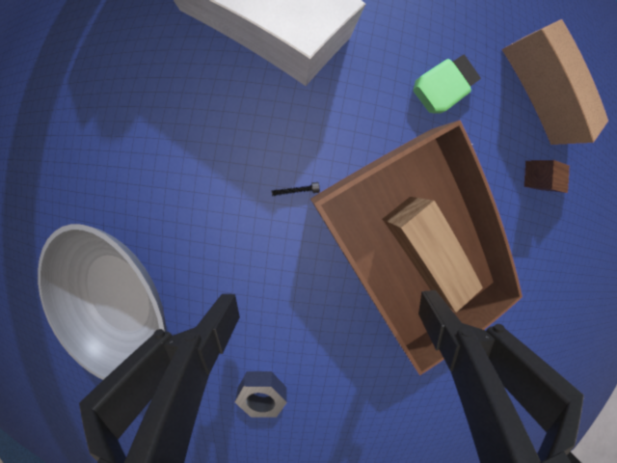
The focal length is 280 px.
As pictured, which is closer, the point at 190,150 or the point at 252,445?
the point at 190,150

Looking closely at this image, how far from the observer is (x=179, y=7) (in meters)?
0.125

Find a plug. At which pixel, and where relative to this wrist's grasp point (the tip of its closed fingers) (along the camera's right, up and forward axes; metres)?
[445,84], offset (0.072, 0.128, 0.006)

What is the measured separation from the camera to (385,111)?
0.501ft

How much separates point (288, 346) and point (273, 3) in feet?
0.660

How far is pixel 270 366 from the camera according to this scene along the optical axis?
180 mm

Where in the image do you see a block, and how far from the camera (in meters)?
[434,250], 0.134 meters

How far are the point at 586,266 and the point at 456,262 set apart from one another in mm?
221

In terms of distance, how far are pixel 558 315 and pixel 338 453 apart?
0.265 meters

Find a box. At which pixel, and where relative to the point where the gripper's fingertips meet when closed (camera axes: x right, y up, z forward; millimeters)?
(558,85), offset (163, 142, -14)

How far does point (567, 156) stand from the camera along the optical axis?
0.163 meters

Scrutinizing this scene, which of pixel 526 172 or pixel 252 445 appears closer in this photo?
pixel 526 172

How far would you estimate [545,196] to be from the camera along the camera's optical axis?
6.64 inches

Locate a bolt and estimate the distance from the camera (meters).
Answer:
[299, 189], 0.154 meters

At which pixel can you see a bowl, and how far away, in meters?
(96, 297), 0.160 meters

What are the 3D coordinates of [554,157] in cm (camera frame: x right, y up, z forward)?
(20.7, 6.4, 16.3)

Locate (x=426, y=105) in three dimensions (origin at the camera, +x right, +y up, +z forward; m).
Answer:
(0.071, 0.079, 0.148)

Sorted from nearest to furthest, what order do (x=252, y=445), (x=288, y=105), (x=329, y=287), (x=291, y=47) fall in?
(x=291, y=47) < (x=288, y=105) < (x=329, y=287) < (x=252, y=445)

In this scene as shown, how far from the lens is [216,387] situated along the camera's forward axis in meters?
0.181

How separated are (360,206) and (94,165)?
18.0cm

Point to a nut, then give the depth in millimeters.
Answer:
(261,402), 178 millimeters

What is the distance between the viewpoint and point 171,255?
16.2 centimetres

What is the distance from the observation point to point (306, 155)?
0.511 ft
